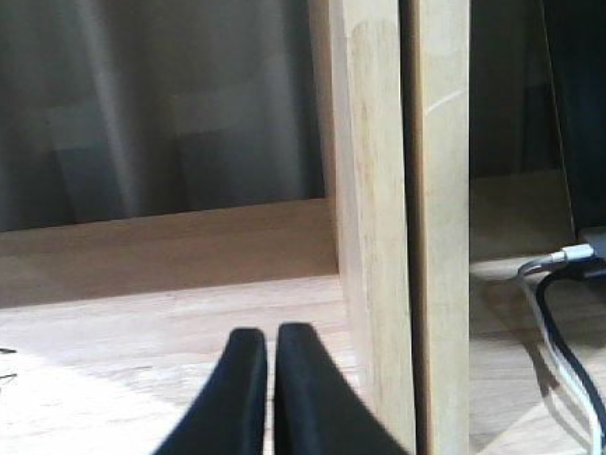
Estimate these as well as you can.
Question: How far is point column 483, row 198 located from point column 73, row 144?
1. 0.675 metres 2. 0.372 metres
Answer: 2. 0.372 metres

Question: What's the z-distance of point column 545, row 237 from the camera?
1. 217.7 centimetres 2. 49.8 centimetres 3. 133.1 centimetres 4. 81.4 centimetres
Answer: 2. 49.8 centimetres

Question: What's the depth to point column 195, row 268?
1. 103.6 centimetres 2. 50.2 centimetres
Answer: 2. 50.2 centimetres

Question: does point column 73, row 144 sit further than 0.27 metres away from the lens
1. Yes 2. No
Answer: 1. Yes

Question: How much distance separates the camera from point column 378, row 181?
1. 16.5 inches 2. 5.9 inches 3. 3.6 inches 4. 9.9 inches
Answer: 4. 9.9 inches

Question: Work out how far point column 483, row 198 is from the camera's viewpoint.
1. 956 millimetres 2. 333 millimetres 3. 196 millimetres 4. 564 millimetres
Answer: 4. 564 millimetres

